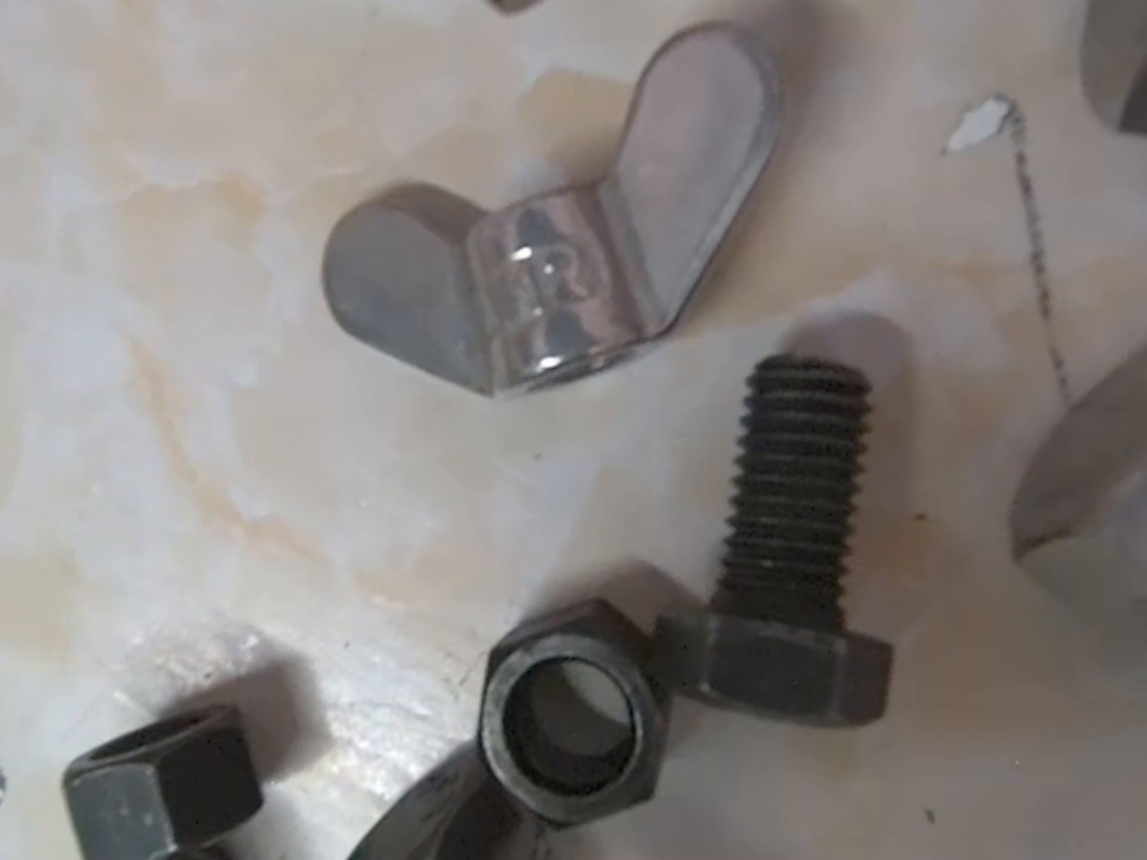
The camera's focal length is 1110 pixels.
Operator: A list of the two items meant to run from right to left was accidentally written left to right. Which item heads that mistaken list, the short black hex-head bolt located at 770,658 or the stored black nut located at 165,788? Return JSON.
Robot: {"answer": "the stored black nut"}
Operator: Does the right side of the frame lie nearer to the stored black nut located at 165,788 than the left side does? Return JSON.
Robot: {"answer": "no"}
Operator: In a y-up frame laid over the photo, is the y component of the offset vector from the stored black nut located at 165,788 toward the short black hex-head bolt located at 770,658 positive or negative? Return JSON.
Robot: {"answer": "positive"}
